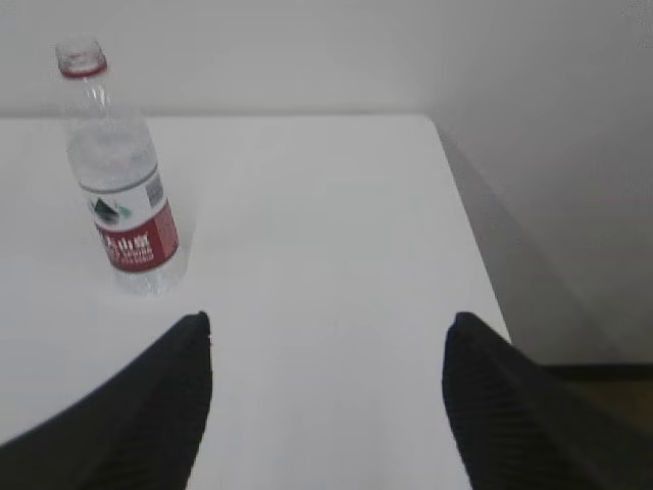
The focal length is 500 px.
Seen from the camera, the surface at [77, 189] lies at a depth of 23.1in.
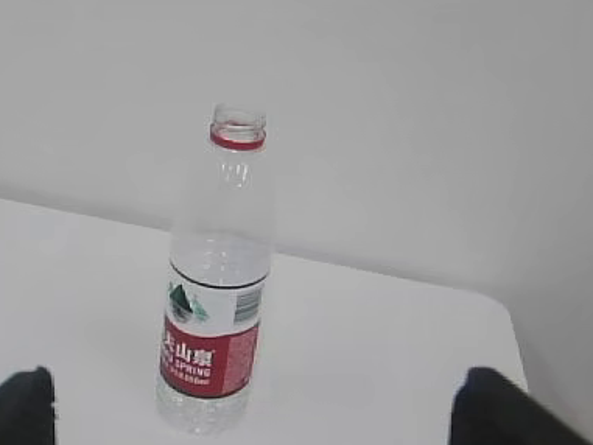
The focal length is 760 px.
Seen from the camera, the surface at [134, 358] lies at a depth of 22.1in.
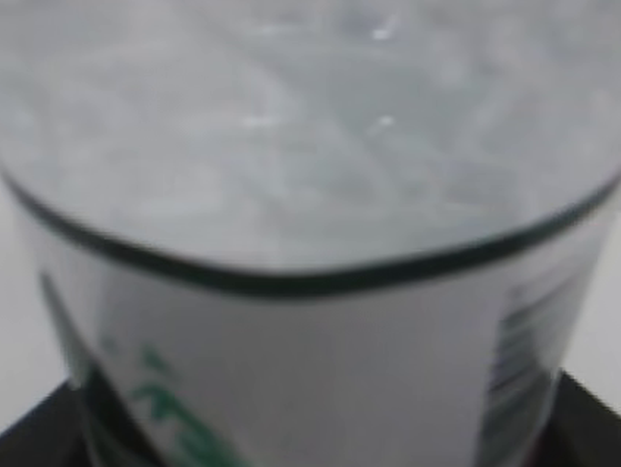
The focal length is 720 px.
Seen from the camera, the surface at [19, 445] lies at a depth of 3.2in.
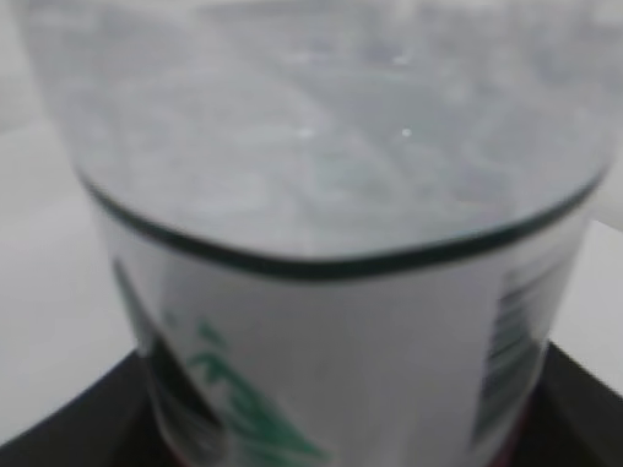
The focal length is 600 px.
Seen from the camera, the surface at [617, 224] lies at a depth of 14.9in.
